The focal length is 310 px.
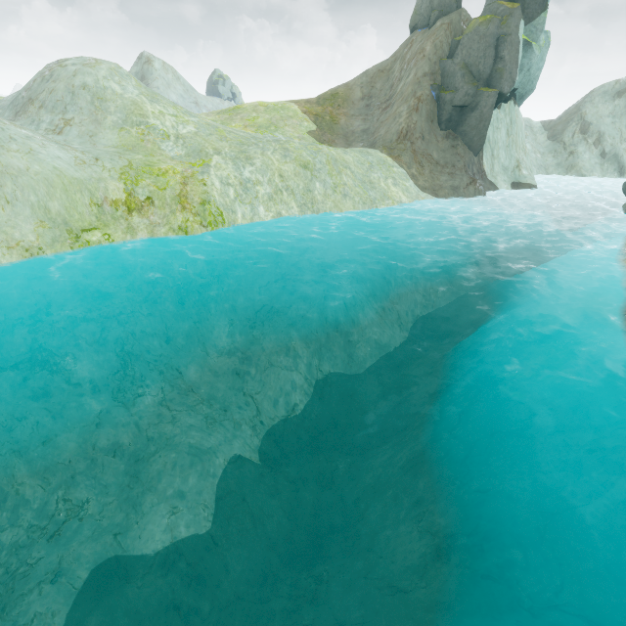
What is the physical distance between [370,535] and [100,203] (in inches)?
717

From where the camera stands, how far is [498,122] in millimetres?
32281

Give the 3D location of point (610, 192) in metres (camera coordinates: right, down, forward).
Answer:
(42.82, -17.37, 45.00)

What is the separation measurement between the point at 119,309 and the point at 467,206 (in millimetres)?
27798

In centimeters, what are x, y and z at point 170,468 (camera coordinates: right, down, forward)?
(-482, 525, 1060)

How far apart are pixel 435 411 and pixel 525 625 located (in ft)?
20.3

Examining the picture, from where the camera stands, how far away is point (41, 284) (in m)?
12.2

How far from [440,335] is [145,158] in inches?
812

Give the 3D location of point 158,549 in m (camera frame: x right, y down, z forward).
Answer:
(-4.60, 7.06, 9.35)

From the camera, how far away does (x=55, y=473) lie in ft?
32.2

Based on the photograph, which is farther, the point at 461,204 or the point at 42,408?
the point at 461,204

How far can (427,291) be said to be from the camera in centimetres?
2205

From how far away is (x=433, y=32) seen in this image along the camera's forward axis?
3016 cm

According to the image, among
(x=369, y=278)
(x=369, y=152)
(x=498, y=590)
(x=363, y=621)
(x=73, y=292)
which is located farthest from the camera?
(x=369, y=152)

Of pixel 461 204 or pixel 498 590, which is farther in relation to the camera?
pixel 461 204

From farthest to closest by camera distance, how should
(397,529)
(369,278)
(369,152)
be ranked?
(369,152) → (369,278) → (397,529)

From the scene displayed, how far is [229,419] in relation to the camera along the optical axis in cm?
1298

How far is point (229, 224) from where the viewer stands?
17.5 m

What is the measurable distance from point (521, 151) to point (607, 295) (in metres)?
33.1

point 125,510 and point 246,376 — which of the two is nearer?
point 125,510

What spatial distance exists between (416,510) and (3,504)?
12523 mm

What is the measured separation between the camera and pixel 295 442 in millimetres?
14992

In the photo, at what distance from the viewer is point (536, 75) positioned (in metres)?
32.2
